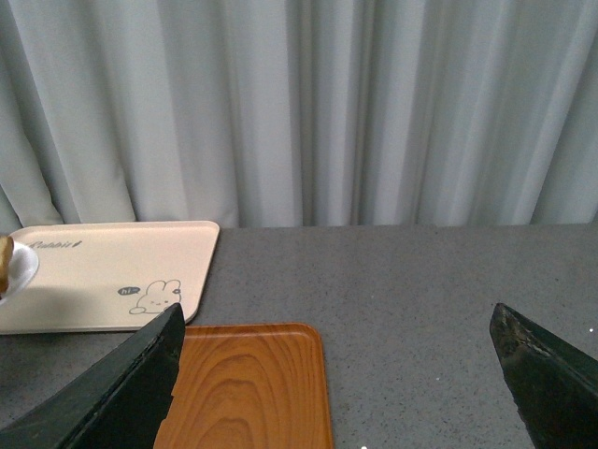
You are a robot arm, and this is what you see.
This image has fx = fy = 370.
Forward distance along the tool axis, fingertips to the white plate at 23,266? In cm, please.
25.4
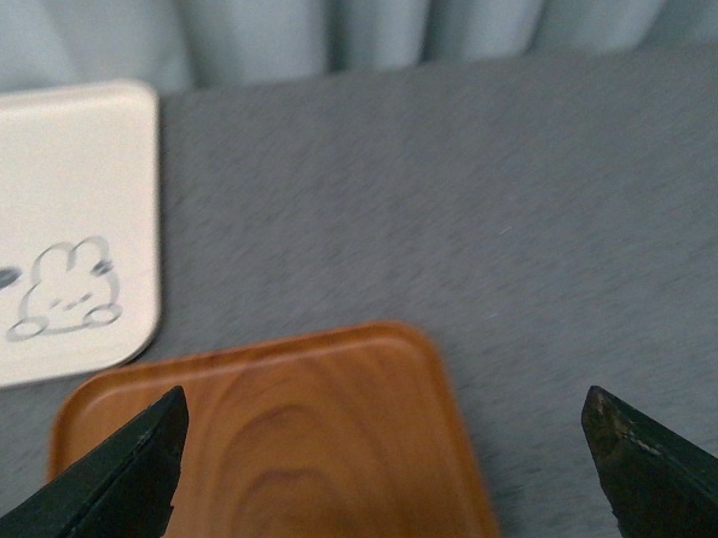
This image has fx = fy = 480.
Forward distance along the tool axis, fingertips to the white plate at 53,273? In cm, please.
21.4
